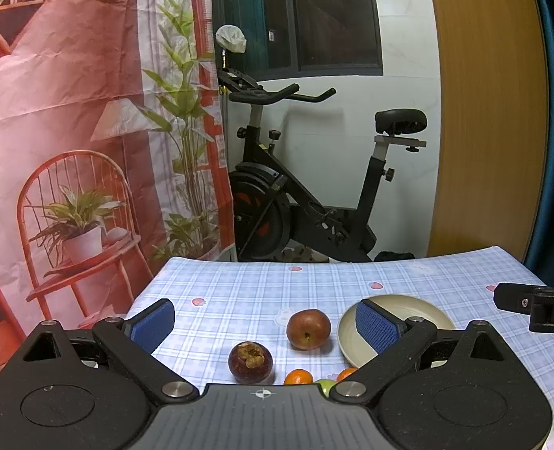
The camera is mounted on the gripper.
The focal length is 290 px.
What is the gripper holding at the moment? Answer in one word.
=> Nothing
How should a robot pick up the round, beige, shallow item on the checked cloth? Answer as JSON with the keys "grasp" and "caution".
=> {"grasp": "pinch it by the rim", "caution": "keep it level and avoid knocking the fruit beside it"}
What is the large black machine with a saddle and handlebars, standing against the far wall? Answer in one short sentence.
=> It is an exercise bike.
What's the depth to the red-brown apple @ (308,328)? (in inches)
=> 15.3
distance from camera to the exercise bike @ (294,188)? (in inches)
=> 50.7
